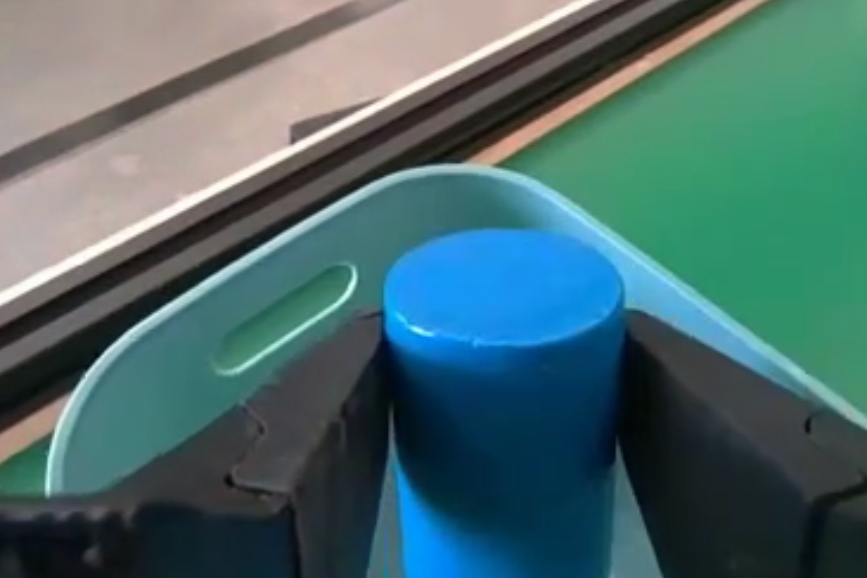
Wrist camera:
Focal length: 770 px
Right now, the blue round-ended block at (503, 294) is 0.02 m from the gripper tips.
